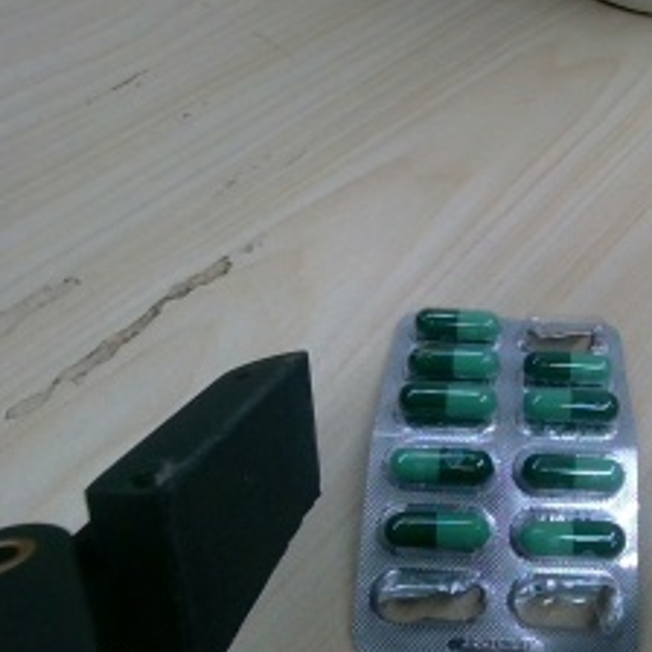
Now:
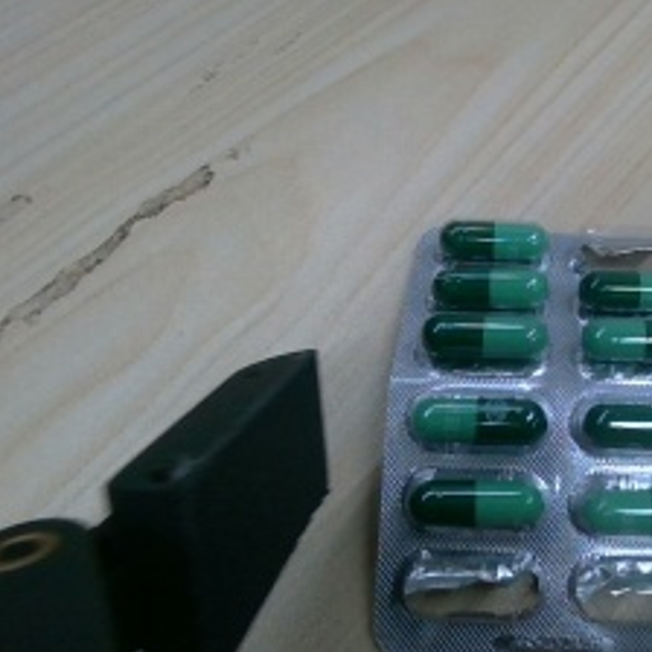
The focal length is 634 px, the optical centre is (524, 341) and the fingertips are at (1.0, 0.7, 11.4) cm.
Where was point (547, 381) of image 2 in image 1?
[496, 436]
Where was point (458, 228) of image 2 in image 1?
[429, 315]
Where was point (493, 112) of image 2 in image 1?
[461, 219]
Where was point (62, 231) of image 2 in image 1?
[105, 308]
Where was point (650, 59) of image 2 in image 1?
[589, 179]
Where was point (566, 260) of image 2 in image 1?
[515, 340]
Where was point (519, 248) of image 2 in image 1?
[478, 331]
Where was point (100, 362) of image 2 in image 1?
[134, 416]
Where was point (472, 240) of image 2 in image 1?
[441, 324]
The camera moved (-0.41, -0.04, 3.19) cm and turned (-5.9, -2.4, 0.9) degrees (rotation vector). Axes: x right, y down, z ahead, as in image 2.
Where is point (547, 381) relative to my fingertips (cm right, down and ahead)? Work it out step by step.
Same point in image 1: (496, 436)
Lens distortion: small
With the camera's turn undone = (496, 436) rotated by (5.9, 2.4, -0.9) degrees = (524, 370)
Disparity in x = 524 - 547 = -23 px
Pixels from centre = 524 - 524 = 0 px
Depth = (focal length × move right - pixels from centre × move ahead) / disparity = (634 × (-0.41) - 0 × 3.19) / (-23) = (-259.94 - 0) / (-23) = -259.94 / (-23) = 11.3 cm
Right of the camera = (x - centre x) × depth / focal length = (547 - 524) × 11.3 / 634 = 0.4 cm
Down from the camera = (y - centre y) × depth / focal length = (381 - 341) × 11.3 / 634 = 0.7 cm
From the fingertips = (right, down, depth) - fingertips = (0.4, 0.7, 11.3) - (1.0, 0.7, 11.4) = (-0.6, 0.0, -0.1) cm
Between the fingers? yes
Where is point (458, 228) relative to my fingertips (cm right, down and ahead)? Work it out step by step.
Same point in image 1: (429, 315)
Lens distortion: small
With the camera's turn undone = (429, 315) rotated by (5.9, 2.4, -0.9) degrees = (454, 251)
Disparity in y = 251 - 228 = 23 px
Pixels from centre = 251 - 341 = -90 px
Depth = (focal length × move down - pixels from centre × move ahead) / disparity = (634 × (-0.04) - (-90) × 3.19) / 23 = (-25.36 - (-287.1)) / 23 = 261.74 / 23 = 11.4 cm
Right of the camera = (x - centre x) × depth / focal length = (458 - 524) × 11.4 / 634 = -1.2 cm
Down from the camera = (y - centre y) × depth / focal length = (228 - 341) × 11.4 / 634 = -2.0 cm
From the fingertips = (right, down, depth) - fingertips = (-1.2, -2.0, 11.4) - (1.0, 0.7, 11.4) = (-2.2, -2.7, 0.0) cm
Between the fingers? no
